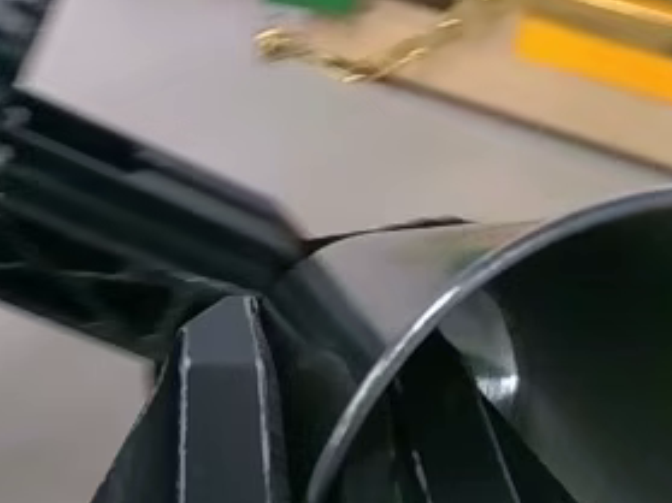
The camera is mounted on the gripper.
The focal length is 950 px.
**Question:** Camera-to-spot at pixel (275,97) range?
A) 68 centimeters
B) 41 centimeters
**Answer:** B) 41 centimeters

**Question:** Camera-to-spot at pixel (656,46) range?
A) 10 centimeters
B) 67 centimeters
C) 19 centimeters
D) 36 centimeters
**Answer:** D) 36 centimeters

**Question:** Camera-to-spot at pixel (461,143) range?
A) 13 centimeters
B) 23 centimeters
C) 39 centimeters
**Answer:** C) 39 centimeters

**Question:** Camera-to-spot at pixel (451,492) range?
A) 3 centimeters
B) 2 centimeters
C) 7 centimeters
D) 13 centimeters
**Answer:** C) 7 centimeters

**Question:** Camera-to-spot at pixel (384,15) range?
A) 13 centimeters
B) 28 centimeters
C) 40 centimeters
D) 19 centimeters
**Answer:** C) 40 centimeters

**Question:** Camera-to-spot at pixel (196,395) range?
A) 3 centimeters
B) 7 centimeters
**Answer:** B) 7 centimeters

